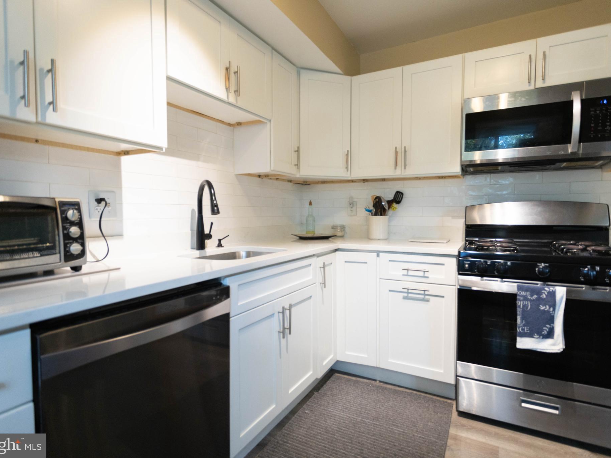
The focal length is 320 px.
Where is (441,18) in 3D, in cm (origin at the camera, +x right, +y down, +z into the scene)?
(105, -162, 238)

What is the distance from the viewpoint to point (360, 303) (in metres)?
2.20

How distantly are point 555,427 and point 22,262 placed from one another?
2.45m

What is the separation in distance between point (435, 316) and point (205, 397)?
1.42 meters

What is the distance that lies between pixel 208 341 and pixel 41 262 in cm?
61

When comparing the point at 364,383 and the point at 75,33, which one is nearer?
the point at 75,33

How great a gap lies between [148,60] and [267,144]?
0.91 meters

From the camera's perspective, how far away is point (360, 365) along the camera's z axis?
7.53ft

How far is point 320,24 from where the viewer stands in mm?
2205

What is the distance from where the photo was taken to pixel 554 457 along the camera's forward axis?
1494 millimetres

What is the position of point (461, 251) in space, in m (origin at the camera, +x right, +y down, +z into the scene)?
(0.90, 0.13, 1.78)

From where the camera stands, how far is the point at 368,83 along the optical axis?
2489mm

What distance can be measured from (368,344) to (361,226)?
106 centimetres

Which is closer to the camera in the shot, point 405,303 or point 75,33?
point 75,33

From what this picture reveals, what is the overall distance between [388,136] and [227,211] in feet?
4.42

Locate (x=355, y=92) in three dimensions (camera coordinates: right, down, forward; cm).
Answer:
(41, -111, 254)

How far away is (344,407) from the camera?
6.28 feet

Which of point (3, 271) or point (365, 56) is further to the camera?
point (365, 56)

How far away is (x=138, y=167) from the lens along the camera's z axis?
1648 mm

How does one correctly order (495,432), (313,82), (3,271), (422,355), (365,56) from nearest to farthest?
(3,271)
(495,432)
(422,355)
(313,82)
(365,56)

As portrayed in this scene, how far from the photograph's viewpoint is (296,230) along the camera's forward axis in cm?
297

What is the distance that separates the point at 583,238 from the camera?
2028 millimetres

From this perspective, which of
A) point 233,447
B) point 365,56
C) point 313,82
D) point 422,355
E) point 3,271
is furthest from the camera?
point 365,56
